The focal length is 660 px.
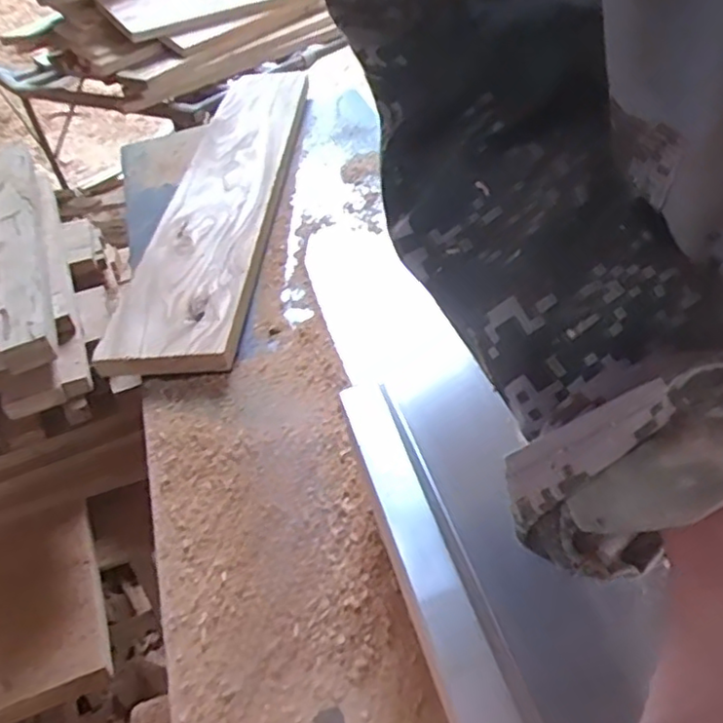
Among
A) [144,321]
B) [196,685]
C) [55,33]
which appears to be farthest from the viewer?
[55,33]

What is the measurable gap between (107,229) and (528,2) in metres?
1.74

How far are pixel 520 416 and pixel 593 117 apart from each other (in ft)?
0.39

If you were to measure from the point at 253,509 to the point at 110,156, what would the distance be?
7.293ft

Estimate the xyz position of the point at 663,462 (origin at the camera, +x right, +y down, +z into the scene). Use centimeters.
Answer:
(9.9, 3.3, 21.8)

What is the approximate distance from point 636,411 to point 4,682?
0.65 meters

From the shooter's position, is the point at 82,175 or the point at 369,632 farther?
the point at 82,175

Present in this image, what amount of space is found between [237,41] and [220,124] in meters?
0.60

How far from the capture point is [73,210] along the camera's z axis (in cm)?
164.2

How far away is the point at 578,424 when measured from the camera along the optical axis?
0.23 metres

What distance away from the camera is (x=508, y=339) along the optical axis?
262 mm

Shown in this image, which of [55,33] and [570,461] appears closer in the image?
[570,461]

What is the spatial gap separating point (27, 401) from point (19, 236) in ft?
0.79

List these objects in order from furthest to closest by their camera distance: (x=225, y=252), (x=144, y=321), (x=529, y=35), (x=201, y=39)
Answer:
(x=201, y=39) → (x=225, y=252) → (x=144, y=321) → (x=529, y=35)

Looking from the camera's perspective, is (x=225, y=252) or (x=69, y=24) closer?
(x=225, y=252)

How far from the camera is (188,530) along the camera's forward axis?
0.45 metres

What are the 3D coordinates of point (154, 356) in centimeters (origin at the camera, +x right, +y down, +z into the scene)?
(-16.9, -0.4, 54.1)

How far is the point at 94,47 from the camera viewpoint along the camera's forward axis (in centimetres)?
116.3

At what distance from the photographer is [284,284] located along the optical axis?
622mm

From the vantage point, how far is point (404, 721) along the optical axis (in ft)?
1.16

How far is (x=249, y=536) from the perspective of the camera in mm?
441

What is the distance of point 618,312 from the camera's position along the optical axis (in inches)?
9.67

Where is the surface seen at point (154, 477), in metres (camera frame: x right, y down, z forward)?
(-0.150, 0.084, 0.480)
